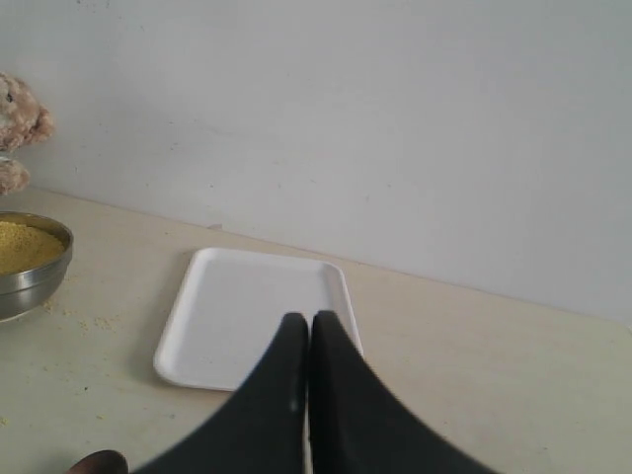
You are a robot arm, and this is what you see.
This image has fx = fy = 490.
Operator: what's the forward distance to the steel bowl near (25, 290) from the fingertips along the gripper's axis
In m, please. A rough figure will do. Answer in a sentence.
Robot: The forward distance from the fingertips along the approach axis to the steel bowl is 0.28 m.
Operator: Horizontal alignment with the steel bowl requires moving which way, left or right? Answer in a sentence.
Robot: With the gripper as reference, the steel bowl sits to the left.
